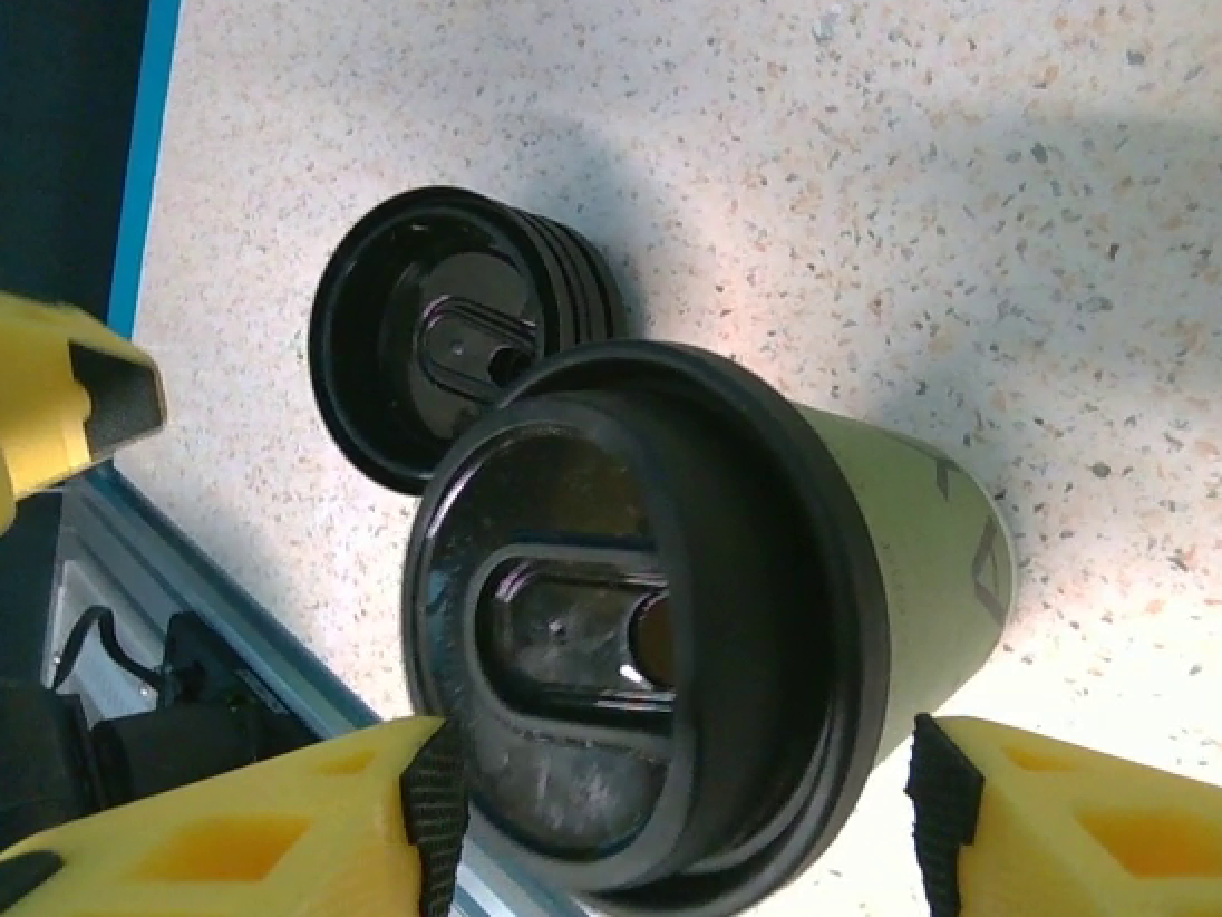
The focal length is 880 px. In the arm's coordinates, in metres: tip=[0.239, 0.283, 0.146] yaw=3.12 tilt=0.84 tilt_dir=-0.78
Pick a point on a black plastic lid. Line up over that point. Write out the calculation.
Black plastic lid: pixel (650, 672)
Going straight down, the gripper lands at: (776, 725)
Offset right in the image ~ -0.020 m
Offset up in the image ~ 0.005 m
Image right, in the arm's axes = (cos(yaw), sin(yaw)) = (cos(3.12), sin(3.12)) = (-1.000, 0.022)
Image up, in the arm's axes = (-sin(yaw), cos(yaw)) = (-0.022, -1.000)
Move = offset right * image right + offset up * image up = -0.020 * (-1.000, 0.022) + 0.005 * (-0.022, -1.000) = (0.020, -0.005) m
New position = tip + move = (0.239, 0.283) + (0.020, -0.005) = (0.259, 0.278) m
Length of the move = sqrt(0.020**2 + (-0.005)**2) = 0.021 m
Lined up before moving (within 0.02 m)? 0.021 >= 0.02, so no
